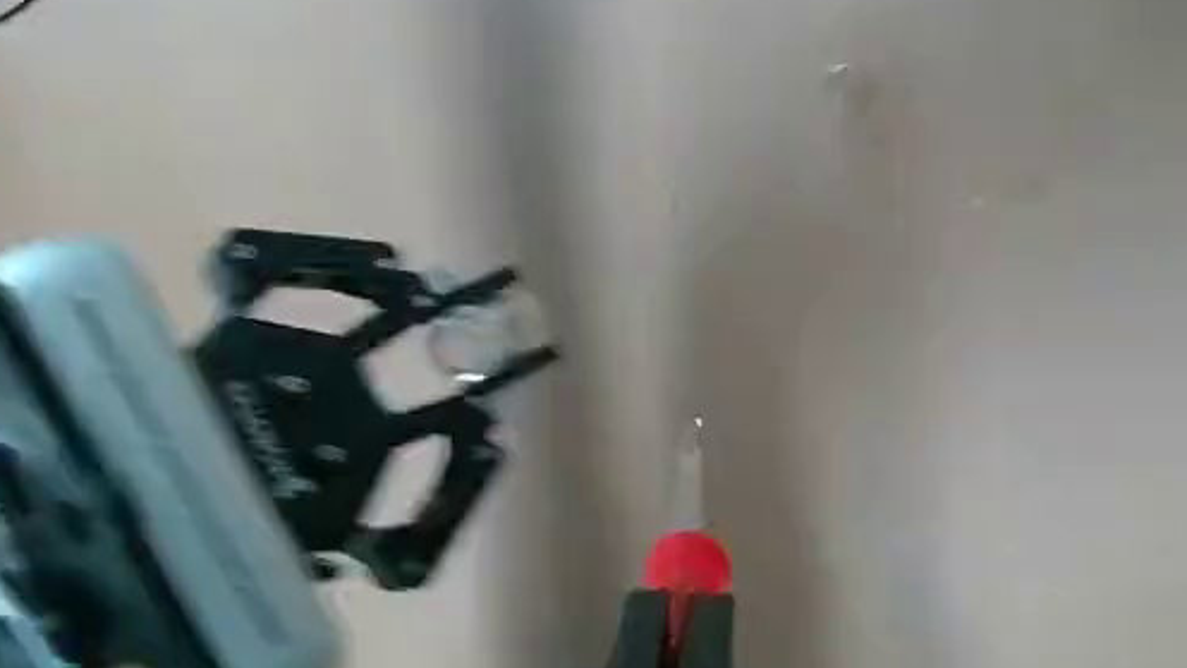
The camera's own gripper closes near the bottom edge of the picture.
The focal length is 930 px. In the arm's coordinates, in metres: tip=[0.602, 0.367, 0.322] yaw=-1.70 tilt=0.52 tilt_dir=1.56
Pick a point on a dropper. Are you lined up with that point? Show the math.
Dropper: at (688, 566)
Spot straight below the gripper: (1057, 323)
Gap right in the image ≈ -0.003 m
Gap up in the image ≈ 0.010 m (measured parallel to the ground, though from here the point appears below the landing spot)
Image right, in the arm's axes = (cos(yaw), sin(yaw)) = (cos(-1.70), sin(-1.70)) = (-0.129, -0.992)
Image up, in the arm's axes = (-sin(yaw), cos(yaw)) = (0.992, -0.129)
Move = gap right * image right + gap up * image up = -0.003 * (-0.129, -0.992) + 0.010 * (0.992, -0.129) = (0.010, 0.002) m
New position = tip + move = (0.602, 0.367) + (0.010, 0.002) = (0.612, 0.369) m
Distance to move = sqrt(0.010^2 + 0.002^2) = 0.010 m
Lined up (within 0.02 m)? 0.010 < 0.02, so yes
